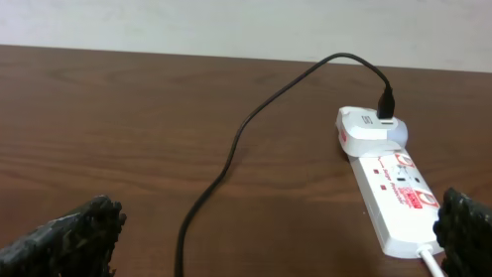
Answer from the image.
> Give the lateral move that would center the gripper on the socket at (399, 194). [cm] Use signs: + is right.
+12
> How far forward is the socket at (399, 194), measured from the fingertips along where the gripper points, in cm?
17
